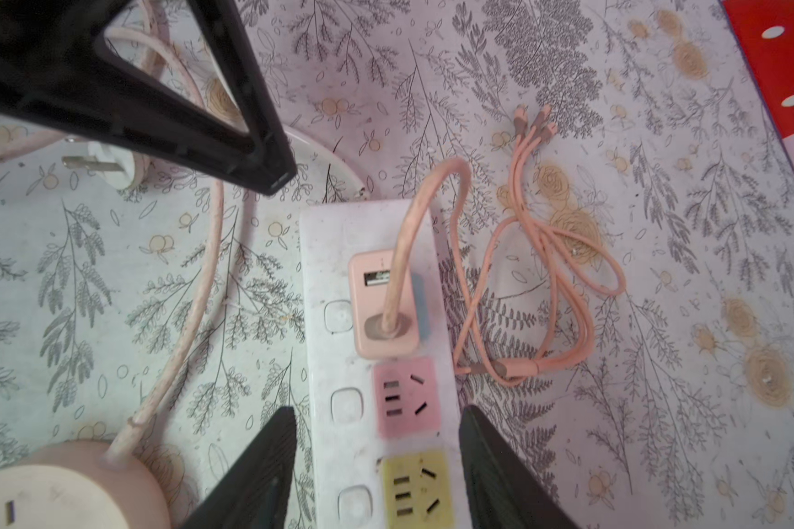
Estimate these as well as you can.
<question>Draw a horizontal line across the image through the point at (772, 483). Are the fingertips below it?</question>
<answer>No.</answer>
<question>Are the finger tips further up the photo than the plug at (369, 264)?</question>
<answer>No.</answer>
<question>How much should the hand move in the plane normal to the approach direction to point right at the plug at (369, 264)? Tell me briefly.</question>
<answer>Move 0.2 cm to the left and 2.6 cm up.</answer>
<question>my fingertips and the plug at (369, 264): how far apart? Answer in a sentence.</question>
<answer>The gap from the gripper tips to the plug at (369, 264) is around 5.6 cm.</answer>
